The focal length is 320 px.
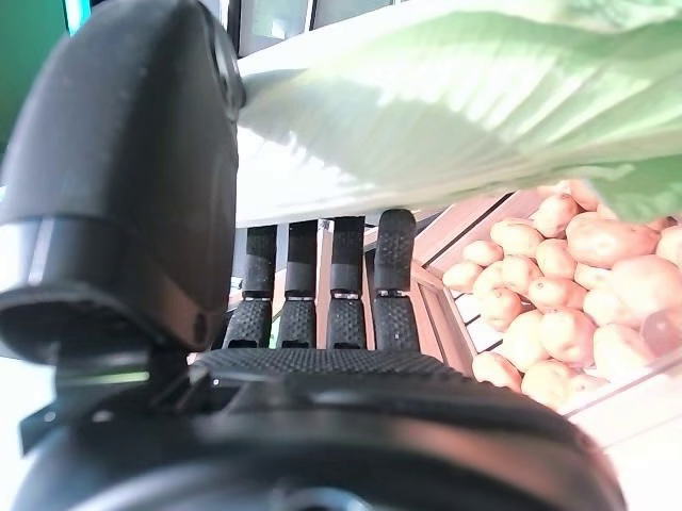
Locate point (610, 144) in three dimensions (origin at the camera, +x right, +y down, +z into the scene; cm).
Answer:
(10.1, -3.8, 10.8)

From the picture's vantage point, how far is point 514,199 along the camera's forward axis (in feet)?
1.97

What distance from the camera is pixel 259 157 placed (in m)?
0.13

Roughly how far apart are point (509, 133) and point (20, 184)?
0.13m

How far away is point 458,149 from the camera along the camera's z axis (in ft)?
0.38

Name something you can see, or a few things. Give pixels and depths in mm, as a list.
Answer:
- leaves [449, 106]: 110 mm

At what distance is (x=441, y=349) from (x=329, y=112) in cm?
46.6

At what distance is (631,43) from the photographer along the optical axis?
0.09 m

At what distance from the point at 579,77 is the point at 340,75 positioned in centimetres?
7.4

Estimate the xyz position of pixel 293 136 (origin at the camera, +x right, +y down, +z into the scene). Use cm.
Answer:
(-0.8, -4.6, 12.3)

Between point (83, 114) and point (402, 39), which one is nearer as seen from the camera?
point (83, 114)

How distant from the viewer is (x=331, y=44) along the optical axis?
112 mm

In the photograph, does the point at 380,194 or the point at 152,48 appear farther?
the point at 380,194

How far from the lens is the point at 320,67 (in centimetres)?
11.3

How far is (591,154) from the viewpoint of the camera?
4.41 inches

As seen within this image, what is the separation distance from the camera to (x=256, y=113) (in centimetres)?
11.9

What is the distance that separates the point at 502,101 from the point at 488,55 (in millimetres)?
15
